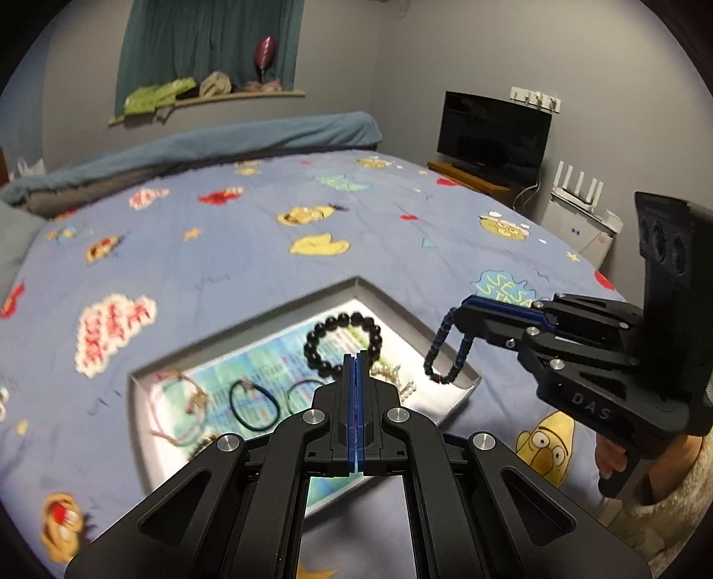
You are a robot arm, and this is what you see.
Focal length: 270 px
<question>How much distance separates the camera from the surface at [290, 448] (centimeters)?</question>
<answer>6.5</answer>
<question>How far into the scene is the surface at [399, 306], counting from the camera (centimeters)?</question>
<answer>29.7</answer>
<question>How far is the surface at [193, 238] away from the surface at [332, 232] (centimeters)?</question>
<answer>27.6</answer>
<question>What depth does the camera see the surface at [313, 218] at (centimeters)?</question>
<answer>54.7</answer>
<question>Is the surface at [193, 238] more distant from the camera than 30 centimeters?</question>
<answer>Yep.</answer>
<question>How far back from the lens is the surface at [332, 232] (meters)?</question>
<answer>0.497</answer>
